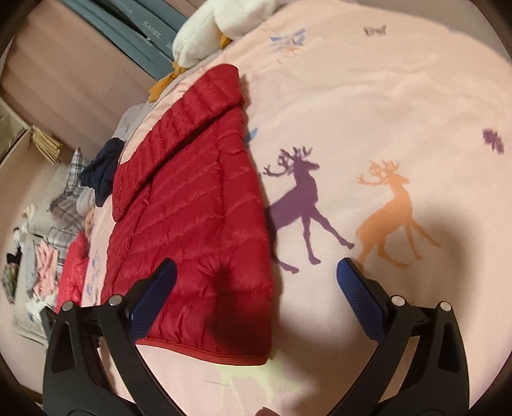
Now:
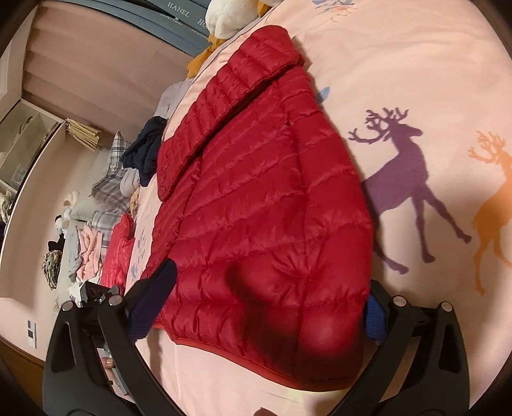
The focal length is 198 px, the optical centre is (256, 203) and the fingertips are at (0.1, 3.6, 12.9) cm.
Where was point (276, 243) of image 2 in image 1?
[201, 253]
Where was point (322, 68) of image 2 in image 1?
[257, 109]
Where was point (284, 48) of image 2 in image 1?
[229, 90]
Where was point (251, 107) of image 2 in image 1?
[194, 142]
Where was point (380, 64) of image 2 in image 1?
[303, 106]
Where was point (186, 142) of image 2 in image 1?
[140, 169]
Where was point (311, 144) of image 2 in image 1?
[232, 178]
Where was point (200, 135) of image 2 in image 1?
[151, 163]
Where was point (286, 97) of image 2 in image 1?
[220, 137]
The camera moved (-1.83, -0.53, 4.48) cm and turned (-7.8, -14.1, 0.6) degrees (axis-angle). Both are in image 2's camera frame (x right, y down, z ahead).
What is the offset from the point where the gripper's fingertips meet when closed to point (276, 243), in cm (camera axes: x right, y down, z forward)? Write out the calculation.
Match in image 1: (201, 253)
Lens distortion: too large to triangulate
Depth ≈ 11.3 cm
Right of the camera = (x − centre x) × depth ÷ focal length = (276 − 256) × 11.3 ÷ 198 = 1.1 cm
Down from the camera = (y − centre y) × depth ÷ focal length = (243 − 203) × 11.3 ÷ 198 = 2.3 cm
From the fingertips = (right, down, depth) − fingertips = (1.1, 2.3, 11.3) − (0.1, 3.6, 12.9) = (1.0, -1.3, -1.6) cm
Is that point where the fingertips would close? maybe
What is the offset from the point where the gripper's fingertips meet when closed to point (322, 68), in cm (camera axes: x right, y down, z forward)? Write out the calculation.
Match in image 1: (257, 109)
Lens distortion: too large to triangulate
Depth ≈ 18.1 cm
Right of the camera ≈ 7.7 cm
Down from the camera ≈ -15.8 cm
From the fingertips = (right, down, depth) − fingertips = (7.7, -15.8, 18.1) − (0.1, 3.6, 12.9) = (7.6, -19.4, 5.2) cm
Is that point where the fingertips would close? no
